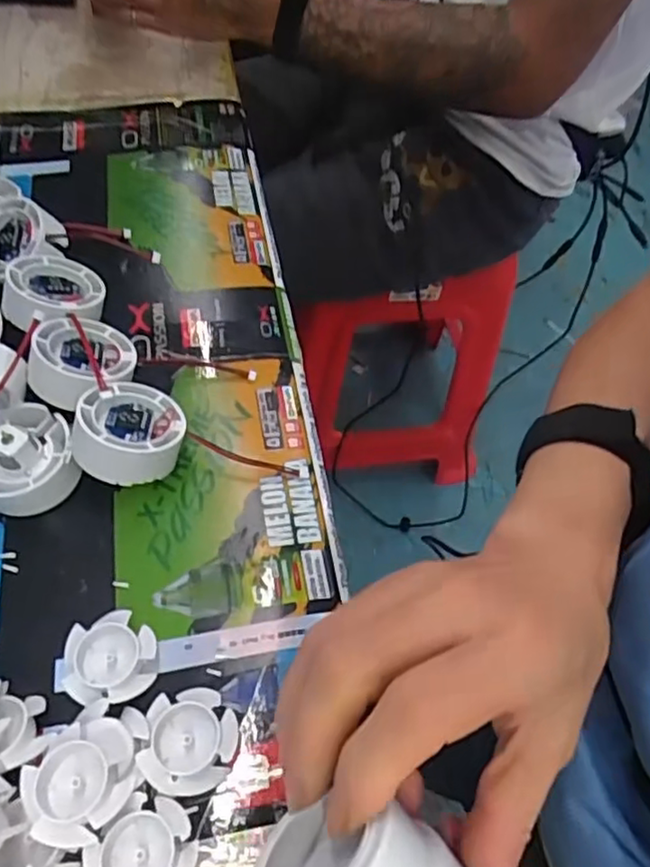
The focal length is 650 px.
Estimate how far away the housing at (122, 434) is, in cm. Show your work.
Edges: (70, 434), (185, 434)
Actual span ≈ 5.9 cm
Span in the image = 185 - 70 = 115 px
Depth = focal length · actual span / span in the image = 650 · 5.9 / 115 = 33.3 cm
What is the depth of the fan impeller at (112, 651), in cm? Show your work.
Edges: (56, 665), (157, 665)
Actual span ≈ 4.6 cm
Span in the image = 157 - 56 = 101 px
Depth = focal length · actual span / span in the image = 650 · 4.6 / 101 = 29.6 cm
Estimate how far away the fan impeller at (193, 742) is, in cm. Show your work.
Edges: (190, 689), (190, 797)
Actual span ≈ 4.5 cm
Span in the image = 797 - 689 = 108 px
Depth = focal length · actual span / span in the image = 650 · 4.5 / 108 = 27.1 cm
